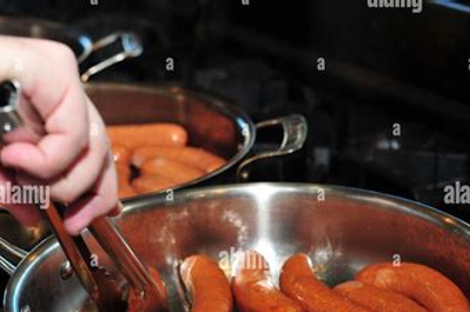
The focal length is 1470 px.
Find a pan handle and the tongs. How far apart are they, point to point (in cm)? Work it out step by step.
Pan handle: pixel (286, 144), depth ≈ 115.3 cm
Tongs: pixel (104, 229), depth ≈ 88.9 cm
Offset in the image plane ≈ 14.1 cm
Depth offset = 115.3 − 88.9 = 26.4 cm
Total distance = √(offset in the image plane² + depth offset²) = √(14.1² + 26.4²) = 29.9 cm
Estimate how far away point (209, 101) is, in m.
1.310
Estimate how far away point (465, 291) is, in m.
0.979
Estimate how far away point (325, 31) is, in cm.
147.7
